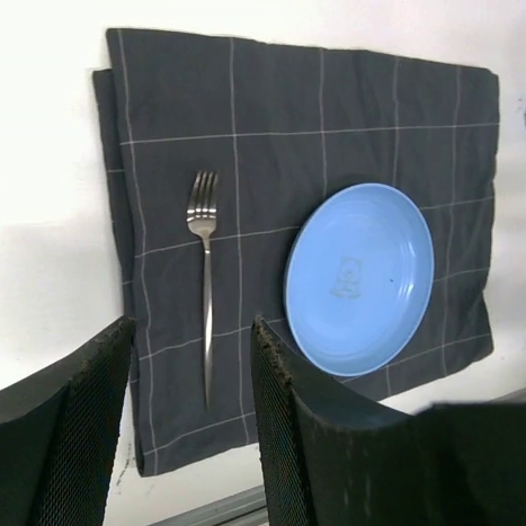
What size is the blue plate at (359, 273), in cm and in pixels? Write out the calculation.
Real size ≈ 20.0 cm
Edge pixels: (350, 375), (368, 183)
Size in the image = √((368 - 350)² + (375 - 183)²) = 193 px
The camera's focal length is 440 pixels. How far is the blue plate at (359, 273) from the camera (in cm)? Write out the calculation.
Depth = focal length × real size / size in the image = 440 × 20.0 / 193 = 45.6 cm
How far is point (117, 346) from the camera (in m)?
0.129
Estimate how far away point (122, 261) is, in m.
0.361
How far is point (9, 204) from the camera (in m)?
0.323
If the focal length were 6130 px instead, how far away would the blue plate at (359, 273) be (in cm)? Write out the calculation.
Depth = focal length × real size / size in the image = 6130 × 20.0 / 193 = 635.2 cm
